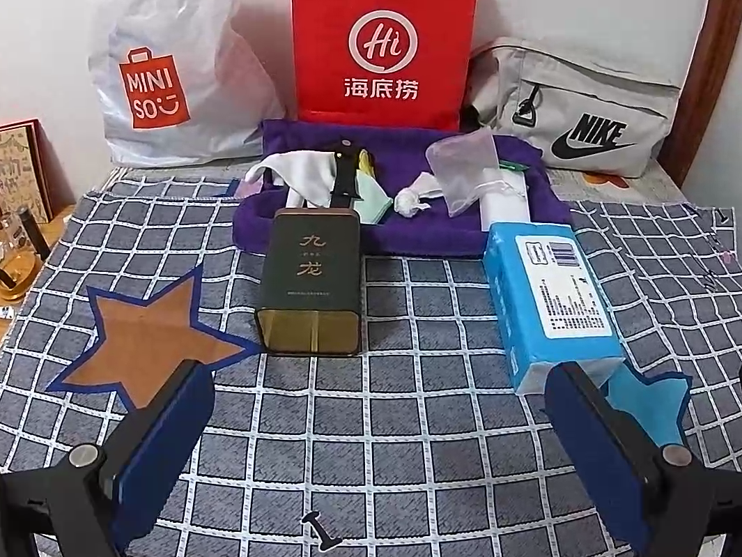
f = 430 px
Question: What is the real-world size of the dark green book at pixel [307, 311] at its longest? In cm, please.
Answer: approx. 12.9 cm

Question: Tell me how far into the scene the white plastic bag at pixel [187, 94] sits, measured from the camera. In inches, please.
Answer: approx. 17.1 in

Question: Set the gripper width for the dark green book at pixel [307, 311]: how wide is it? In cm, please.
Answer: approx. 7.6 cm

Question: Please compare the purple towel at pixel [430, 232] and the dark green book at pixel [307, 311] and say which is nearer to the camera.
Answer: the dark green book

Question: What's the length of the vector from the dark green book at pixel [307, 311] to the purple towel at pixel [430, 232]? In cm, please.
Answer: approx. 16.0 cm

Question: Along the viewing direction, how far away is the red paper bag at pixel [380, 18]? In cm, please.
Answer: approx. 46.7 cm

